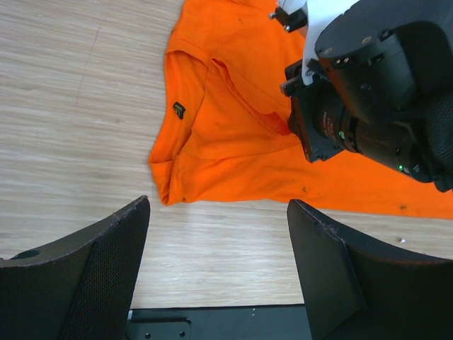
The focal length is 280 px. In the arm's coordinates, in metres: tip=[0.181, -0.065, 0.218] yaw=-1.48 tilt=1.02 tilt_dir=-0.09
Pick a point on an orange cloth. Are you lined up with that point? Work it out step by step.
Orange cloth: pixel (231, 149)
Spot straight below the gripper: (175, 205)
Error right in the image ≈ 0.070 m
Error up in the image ≈ 0.073 m
Image right, in the arm's axes = (cos(yaw), sin(yaw)) = (cos(-1.48), sin(-1.48)) = (0.091, -0.996)
Image up, in the arm's axes = (-sin(yaw), cos(yaw)) = (0.996, 0.091)
Move = error right × image right + error up × image up = 0.070 × (0.091, -0.996) + 0.073 × (0.996, 0.091) = (0.079, -0.063) m
Target = tip + move = (0.181, -0.065) + (0.079, -0.063) = (0.260, -0.128) m
Distance to move = √(0.079² + (-0.063)²) = 0.101 m
Lined up (within 0.02 m)? 0.101 ≥ 0.02, so no
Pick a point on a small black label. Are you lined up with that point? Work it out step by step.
Small black label: pixel (178, 108)
Spot straight below the gripper: (175, 205)
Error right in the image ≈ 0.001 m
Error up in the image ≈ 0.122 m
Image right, in the arm's axes = (cos(yaw), sin(yaw)) = (cos(-1.48), sin(-1.48)) = (0.091, -0.996)
Image up, in the arm's axes = (-sin(yaw), cos(yaw)) = (0.996, 0.091)
Move = error right × image right + error up × image up = 0.001 × (0.091, -0.996) + 0.122 × (0.996, 0.091) = (0.122, 0.010) m
Target = tip + move = (0.181, -0.065) + (0.122, 0.010) = (0.303, -0.055) m
Distance to move = √(0.122² + 0.010²) = 0.122 m
Lined up (within 0.02 m)? 0.122 ≥ 0.02, so no
